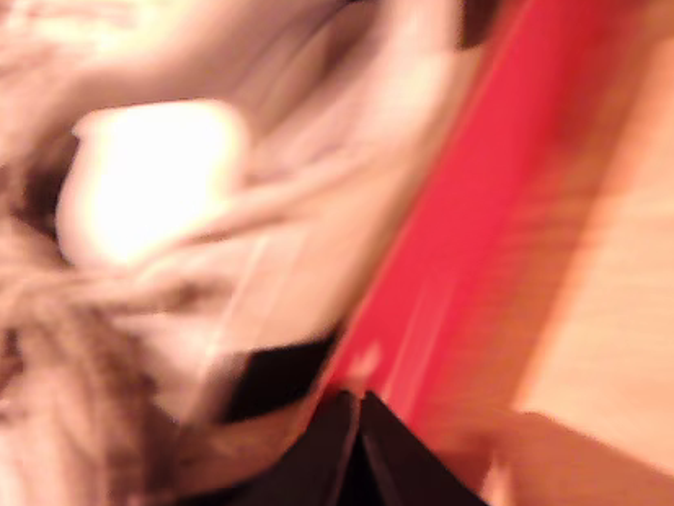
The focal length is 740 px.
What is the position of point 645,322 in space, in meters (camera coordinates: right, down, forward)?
(0.082, 0.018, 0.196)

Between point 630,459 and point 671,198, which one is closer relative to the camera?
point 630,459

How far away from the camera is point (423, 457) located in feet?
0.34

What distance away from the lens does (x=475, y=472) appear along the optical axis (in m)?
0.19

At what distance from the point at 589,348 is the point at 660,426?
0.03m

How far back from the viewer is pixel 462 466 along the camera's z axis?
0.636 ft

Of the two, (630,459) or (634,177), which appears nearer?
(630,459)

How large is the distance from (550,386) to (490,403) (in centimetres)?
1.7

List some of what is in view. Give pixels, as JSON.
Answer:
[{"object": "red box wall", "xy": [483, 188]}]

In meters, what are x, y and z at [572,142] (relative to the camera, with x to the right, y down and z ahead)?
(0.071, -0.033, 0.224)

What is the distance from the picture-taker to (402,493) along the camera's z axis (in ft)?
0.31

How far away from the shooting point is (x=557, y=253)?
0.692 feet

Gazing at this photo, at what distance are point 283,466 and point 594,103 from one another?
0.17 m

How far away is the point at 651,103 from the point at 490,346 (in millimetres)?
89

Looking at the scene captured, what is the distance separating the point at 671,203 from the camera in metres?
0.21

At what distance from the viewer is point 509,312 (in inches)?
8.18

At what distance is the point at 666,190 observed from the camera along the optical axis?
0.21 m
